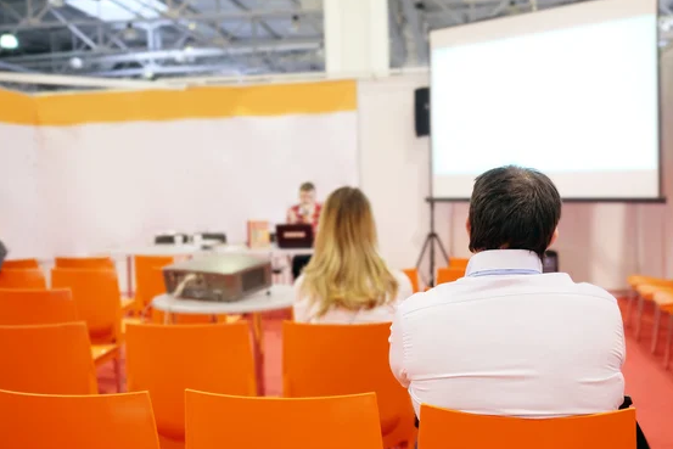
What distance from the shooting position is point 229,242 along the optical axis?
7.13m

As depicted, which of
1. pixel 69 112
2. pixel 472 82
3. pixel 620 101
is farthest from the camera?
pixel 69 112

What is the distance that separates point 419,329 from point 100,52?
11.8 meters

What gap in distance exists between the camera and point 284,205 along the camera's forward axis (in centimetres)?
708

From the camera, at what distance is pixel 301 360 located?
2041 mm

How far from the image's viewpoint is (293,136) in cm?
700

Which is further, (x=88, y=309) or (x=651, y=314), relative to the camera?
(x=651, y=314)

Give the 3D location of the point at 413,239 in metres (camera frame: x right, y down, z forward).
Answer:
(0.90, 0.17, 6.89)

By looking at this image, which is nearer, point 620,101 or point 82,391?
point 82,391

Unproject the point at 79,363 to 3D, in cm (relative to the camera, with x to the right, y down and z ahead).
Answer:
(-95, 51, 218)

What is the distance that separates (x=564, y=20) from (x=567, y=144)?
1088 mm

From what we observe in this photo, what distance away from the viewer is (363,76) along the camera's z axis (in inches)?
267

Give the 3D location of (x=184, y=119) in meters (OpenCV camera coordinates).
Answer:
(-1.87, -1.29, 7.21)

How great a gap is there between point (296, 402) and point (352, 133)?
227 inches

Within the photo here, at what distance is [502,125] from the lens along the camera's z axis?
5.57 metres

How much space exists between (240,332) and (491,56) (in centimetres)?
445

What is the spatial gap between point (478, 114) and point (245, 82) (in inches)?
132

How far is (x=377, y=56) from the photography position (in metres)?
7.11

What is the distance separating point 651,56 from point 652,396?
8.87 ft

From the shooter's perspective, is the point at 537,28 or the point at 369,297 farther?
the point at 537,28

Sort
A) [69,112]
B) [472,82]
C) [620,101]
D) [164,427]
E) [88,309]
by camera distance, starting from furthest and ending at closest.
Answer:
[69,112], [472,82], [620,101], [88,309], [164,427]

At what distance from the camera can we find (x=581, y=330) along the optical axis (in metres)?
1.20

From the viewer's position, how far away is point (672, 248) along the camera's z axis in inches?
224
